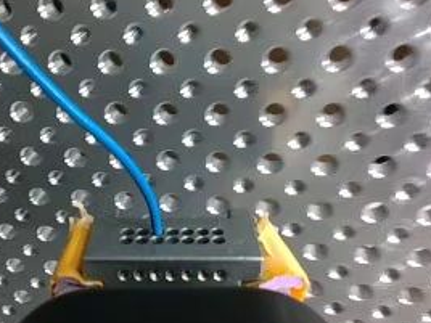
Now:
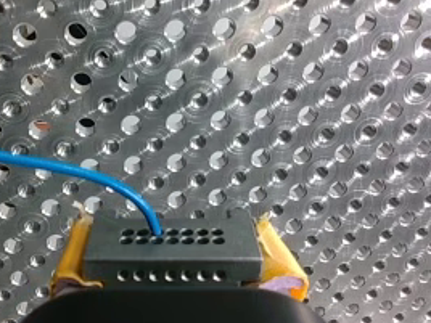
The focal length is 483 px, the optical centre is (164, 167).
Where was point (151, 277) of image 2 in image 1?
moved
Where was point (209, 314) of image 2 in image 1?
on the gripper
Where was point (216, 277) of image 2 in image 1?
moved
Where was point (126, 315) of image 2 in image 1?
on the gripper
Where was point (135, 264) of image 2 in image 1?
moved
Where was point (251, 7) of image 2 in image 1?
out of view
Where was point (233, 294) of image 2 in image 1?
on the gripper
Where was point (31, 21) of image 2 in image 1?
out of view
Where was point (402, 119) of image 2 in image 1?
out of view
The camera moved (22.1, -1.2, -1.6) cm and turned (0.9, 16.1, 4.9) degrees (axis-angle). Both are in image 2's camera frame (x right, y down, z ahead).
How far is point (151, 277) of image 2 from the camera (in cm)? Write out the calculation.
Same point in image 1: it moved, so can't triangulate
Depth by eye ~ 11.3 cm
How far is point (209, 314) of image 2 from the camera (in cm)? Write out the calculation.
Same point in image 1: it moves with the camera, so can't triangulate
Depth by eye ~ 7.8 cm
